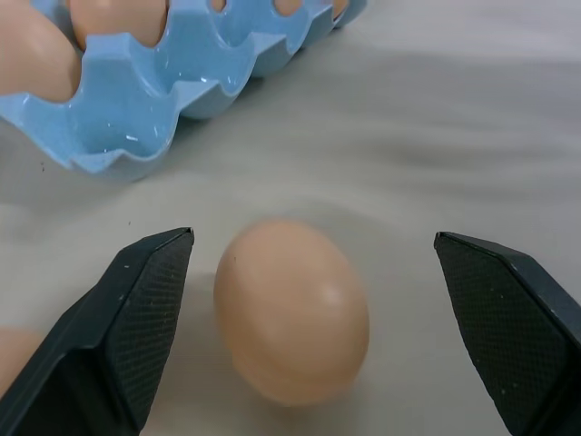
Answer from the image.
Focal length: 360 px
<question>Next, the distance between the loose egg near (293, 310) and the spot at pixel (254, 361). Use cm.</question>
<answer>1.5 centimeters</answer>
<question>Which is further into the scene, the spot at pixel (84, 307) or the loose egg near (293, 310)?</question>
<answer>The loose egg near (293, 310)</answer>
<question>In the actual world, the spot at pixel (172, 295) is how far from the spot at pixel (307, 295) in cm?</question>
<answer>3.2 centimeters</answer>
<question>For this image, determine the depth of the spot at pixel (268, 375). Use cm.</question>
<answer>8.3 centimeters</answer>
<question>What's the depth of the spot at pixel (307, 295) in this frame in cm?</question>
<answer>8.7 centimeters</answer>
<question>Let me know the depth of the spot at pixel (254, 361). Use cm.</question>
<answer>8.4 centimeters</answer>
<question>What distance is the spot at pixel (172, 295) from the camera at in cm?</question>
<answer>8.6 centimeters</answer>
